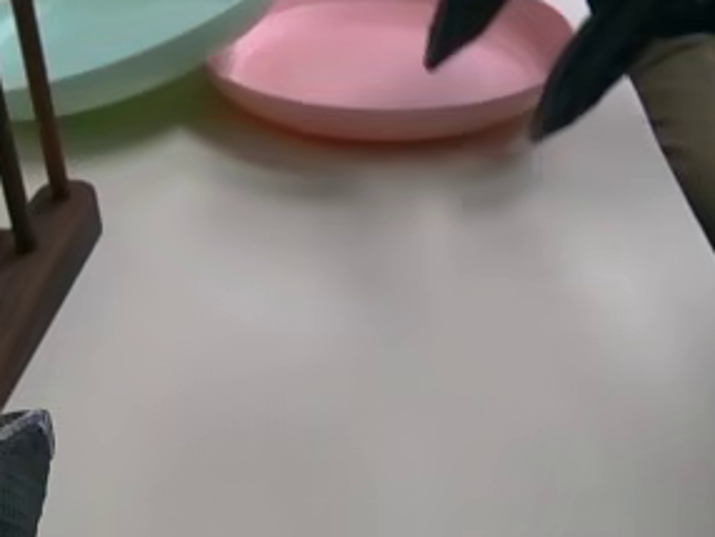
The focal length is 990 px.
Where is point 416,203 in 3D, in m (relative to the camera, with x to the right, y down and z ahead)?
(0.023, -0.026, 0.410)

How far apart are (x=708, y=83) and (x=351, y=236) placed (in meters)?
0.687

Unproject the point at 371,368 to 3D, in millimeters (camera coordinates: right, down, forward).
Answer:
(4, 33, 321)

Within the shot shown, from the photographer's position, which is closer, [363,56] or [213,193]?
[213,193]

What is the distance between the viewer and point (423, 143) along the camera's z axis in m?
0.452

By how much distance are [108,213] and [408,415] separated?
6.74 inches

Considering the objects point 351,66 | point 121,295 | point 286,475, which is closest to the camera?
point 286,475

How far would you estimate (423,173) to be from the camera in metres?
0.431

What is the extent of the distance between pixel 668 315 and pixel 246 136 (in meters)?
0.211

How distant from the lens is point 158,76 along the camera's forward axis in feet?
1.460

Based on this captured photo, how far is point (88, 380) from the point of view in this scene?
1.029 feet

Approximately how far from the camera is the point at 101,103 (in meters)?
0.443

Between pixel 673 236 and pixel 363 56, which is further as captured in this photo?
pixel 363 56

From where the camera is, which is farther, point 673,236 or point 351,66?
point 351,66

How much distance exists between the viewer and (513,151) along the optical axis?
44.8cm

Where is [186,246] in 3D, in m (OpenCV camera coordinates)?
(-0.067, -0.008, 0.382)

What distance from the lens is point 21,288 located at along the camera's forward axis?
332 millimetres

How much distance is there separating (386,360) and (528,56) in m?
0.248

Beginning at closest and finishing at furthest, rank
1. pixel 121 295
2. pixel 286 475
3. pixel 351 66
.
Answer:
pixel 286 475
pixel 121 295
pixel 351 66

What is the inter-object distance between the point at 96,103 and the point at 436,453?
0.804 feet

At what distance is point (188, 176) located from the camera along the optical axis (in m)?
0.430

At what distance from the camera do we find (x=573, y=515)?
0.266 metres

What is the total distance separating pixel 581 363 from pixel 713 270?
0.080m
